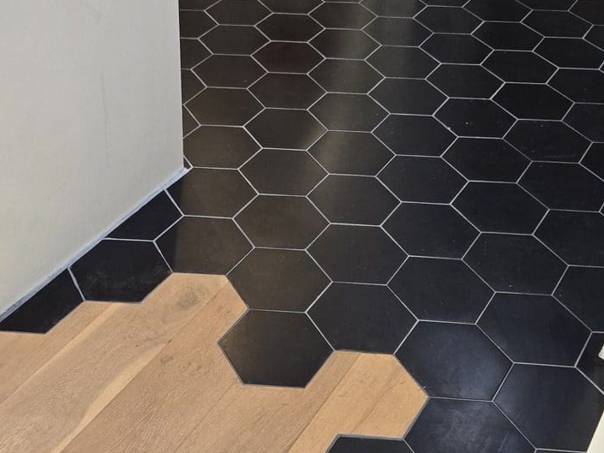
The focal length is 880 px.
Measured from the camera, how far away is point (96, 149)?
6.74 ft

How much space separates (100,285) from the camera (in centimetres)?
206

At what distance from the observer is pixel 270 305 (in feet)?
6.70

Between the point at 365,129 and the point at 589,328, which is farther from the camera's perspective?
the point at 365,129

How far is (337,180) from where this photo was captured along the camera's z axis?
96.4 inches

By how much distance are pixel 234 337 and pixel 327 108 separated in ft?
3.33

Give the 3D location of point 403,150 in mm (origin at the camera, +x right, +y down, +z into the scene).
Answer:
(291, -222, 2576)

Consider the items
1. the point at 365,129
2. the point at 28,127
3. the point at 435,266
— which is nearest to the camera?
the point at 28,127

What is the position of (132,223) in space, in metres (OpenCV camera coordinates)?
(-0.44, -0.01, 2.26)

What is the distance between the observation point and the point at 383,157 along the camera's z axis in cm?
254

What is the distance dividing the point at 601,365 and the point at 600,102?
1146 millimetres

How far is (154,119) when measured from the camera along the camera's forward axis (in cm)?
222

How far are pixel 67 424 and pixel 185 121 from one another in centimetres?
115

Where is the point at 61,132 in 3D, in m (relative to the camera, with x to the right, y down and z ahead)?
(-0.54, -0.21, 1.92)

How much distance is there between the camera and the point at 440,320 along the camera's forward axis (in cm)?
204

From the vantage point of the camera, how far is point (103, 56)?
196cm

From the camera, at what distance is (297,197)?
2374 millimetres

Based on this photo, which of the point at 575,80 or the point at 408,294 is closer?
the point at 408,294

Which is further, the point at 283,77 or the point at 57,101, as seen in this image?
the point at 283,77

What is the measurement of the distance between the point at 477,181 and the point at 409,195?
0.21 m

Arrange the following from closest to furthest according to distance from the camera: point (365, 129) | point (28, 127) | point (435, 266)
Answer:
point (28, 127), point (435, 266), point (365, 129)

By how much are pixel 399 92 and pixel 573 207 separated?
699 millimetres

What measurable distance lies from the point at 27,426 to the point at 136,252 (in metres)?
0.57
